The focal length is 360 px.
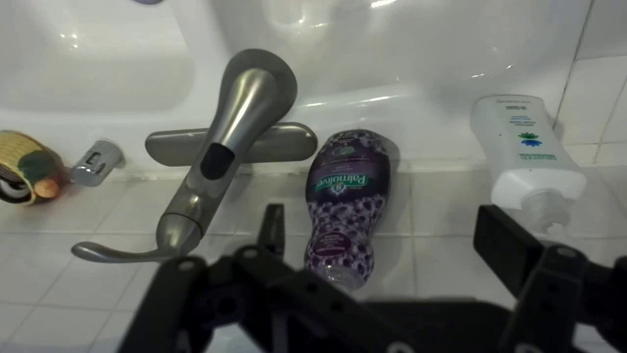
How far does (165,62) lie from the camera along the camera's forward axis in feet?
2.060

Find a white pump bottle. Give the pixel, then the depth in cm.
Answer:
(529,142), 33.5 cm

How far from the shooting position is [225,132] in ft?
0.867

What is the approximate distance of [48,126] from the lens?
1.784 ft

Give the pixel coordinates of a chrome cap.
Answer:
(97, 163)

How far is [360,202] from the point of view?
371mm

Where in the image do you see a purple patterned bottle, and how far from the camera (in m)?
[347, 181], 0.393 m

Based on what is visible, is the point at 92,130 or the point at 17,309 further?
the point at 92,130

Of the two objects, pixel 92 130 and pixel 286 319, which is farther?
pixel 92 130

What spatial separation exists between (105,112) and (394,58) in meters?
0.419

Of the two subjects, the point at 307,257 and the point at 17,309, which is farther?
the point at 17,309

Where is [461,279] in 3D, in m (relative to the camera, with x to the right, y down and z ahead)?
(0.151, 0.105, 0.371)

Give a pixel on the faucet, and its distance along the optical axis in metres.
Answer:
(235, 125), 0.262 metres

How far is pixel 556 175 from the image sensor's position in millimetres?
304

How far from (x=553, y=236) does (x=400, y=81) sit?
0.227 meters

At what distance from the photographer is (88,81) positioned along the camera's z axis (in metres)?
0.611

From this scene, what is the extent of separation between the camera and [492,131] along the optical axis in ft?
1.203

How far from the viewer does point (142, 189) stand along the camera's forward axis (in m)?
0.572

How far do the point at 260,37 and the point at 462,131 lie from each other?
33.0cm

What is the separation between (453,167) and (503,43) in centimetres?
16.3

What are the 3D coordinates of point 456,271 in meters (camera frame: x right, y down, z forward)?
(0.149, 0.099, 0.378)
